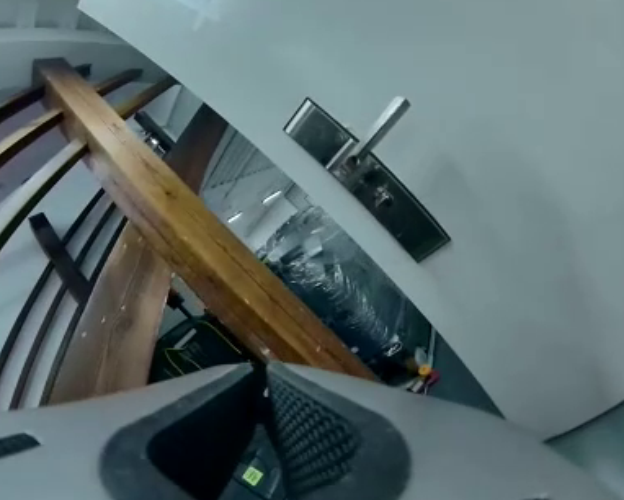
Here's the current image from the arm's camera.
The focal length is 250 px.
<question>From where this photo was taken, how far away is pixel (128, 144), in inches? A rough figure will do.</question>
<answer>Roughly 24 in.</answer>
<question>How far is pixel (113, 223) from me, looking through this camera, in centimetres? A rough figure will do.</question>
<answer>Roughly 186 cm.</answer>
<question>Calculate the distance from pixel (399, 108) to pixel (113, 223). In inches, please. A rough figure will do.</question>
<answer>Roughly 99 in.</answer>
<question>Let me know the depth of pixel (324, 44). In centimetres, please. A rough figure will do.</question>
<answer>Roughly 34 cm.</answer>
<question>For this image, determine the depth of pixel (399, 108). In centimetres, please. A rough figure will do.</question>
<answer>Roughly 30 cm.</answer>
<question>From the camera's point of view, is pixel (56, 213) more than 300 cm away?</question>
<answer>Nope.</answer>
